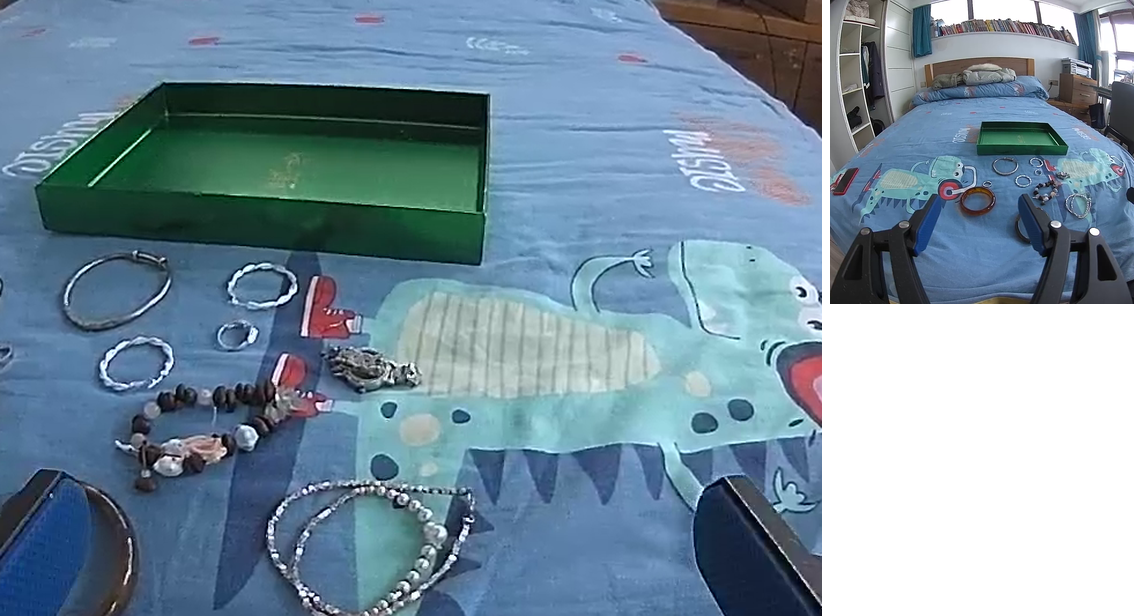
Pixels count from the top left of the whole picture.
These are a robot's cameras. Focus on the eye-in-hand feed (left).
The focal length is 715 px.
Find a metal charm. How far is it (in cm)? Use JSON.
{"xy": [369, 371], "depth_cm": 34.5}
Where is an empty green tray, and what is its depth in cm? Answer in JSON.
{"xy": [259, 225], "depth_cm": 43.0}
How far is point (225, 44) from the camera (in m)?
0.883
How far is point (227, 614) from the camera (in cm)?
24.8
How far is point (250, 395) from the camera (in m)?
0.327
